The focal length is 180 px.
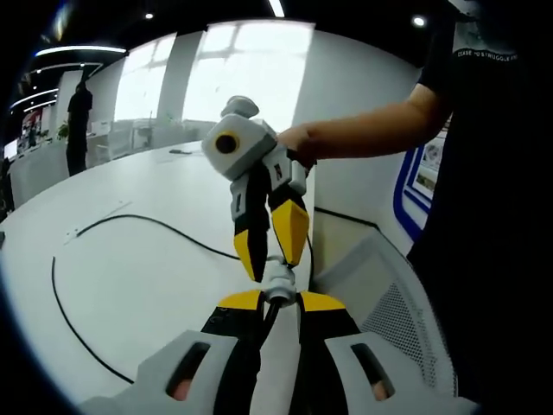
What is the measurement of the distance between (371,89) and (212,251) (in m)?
2.364

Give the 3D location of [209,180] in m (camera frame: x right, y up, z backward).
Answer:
(-0.308, 0.132, -0.753)

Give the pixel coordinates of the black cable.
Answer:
[269, 322]

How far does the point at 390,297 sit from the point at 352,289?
8.3 cm

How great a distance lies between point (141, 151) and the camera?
240.9 centimetres

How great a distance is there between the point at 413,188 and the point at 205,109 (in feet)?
9.586

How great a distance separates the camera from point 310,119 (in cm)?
200.7

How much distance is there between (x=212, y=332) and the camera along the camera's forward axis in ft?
0.201

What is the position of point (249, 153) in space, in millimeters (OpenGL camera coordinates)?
(-33, 61, -187)

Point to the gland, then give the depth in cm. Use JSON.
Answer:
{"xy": [278, 280], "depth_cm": 11.8}

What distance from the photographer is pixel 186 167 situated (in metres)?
0.857

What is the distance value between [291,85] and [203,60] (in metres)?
1.485

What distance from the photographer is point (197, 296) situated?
266 millimetres

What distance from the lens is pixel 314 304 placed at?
0.286ft

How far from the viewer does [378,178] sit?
209.4cm

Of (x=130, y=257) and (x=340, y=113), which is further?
(x=340, y=113)

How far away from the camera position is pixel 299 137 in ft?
0.817

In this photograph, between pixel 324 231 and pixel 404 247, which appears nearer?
pixel 404 247

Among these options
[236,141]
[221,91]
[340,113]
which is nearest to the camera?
[236,141]
